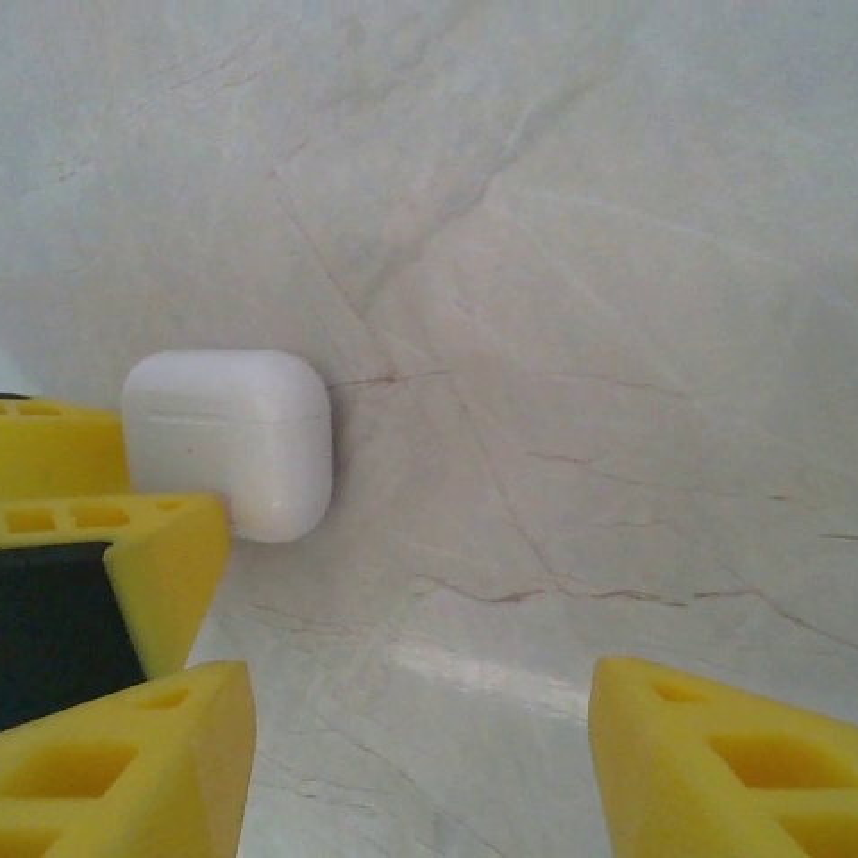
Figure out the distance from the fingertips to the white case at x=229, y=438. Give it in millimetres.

85 millimetres

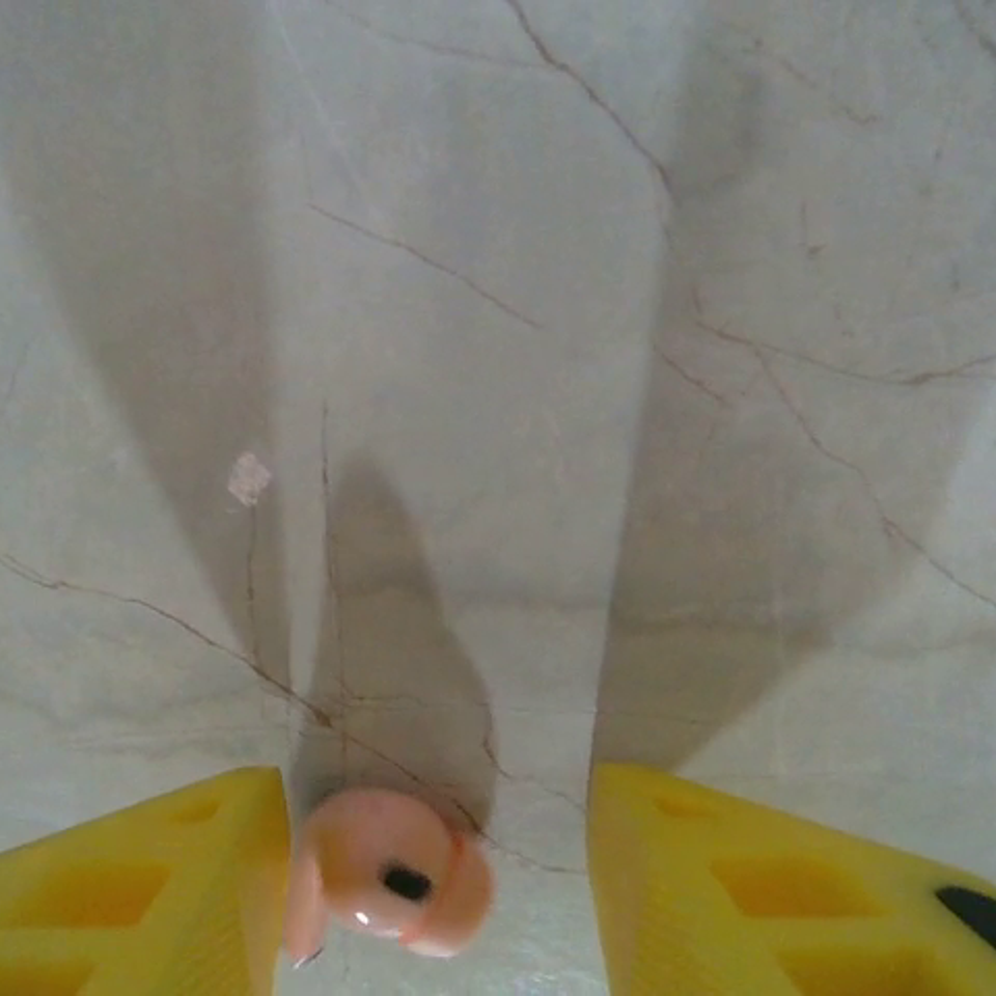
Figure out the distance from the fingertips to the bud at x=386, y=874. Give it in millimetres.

9 millimetres

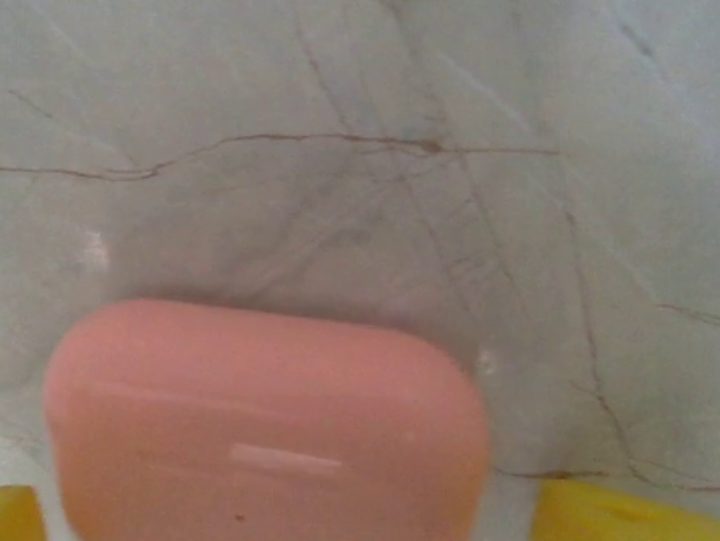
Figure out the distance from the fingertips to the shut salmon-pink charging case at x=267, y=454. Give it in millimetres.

21 millimetres

